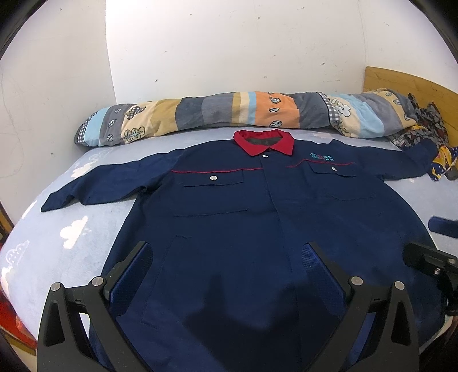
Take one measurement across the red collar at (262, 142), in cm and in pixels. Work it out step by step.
Real size ≈ 16.9 cm
Edge pixels: (236, 143), (294, 142)
Apparent size = √((294 − 236)² + (143 − 142)²) = 58 px
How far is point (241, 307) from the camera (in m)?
0.152
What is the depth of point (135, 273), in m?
0.080
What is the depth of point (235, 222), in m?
0.260
